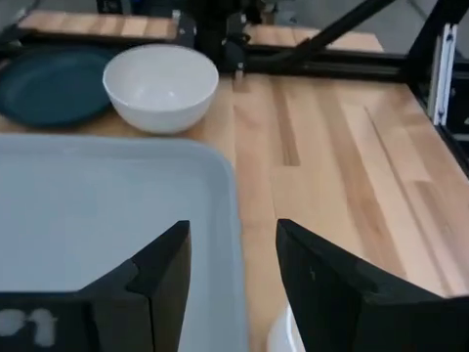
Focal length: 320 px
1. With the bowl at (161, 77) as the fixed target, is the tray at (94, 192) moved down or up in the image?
up
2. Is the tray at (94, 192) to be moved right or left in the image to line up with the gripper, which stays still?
right
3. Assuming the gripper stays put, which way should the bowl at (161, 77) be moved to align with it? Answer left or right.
right
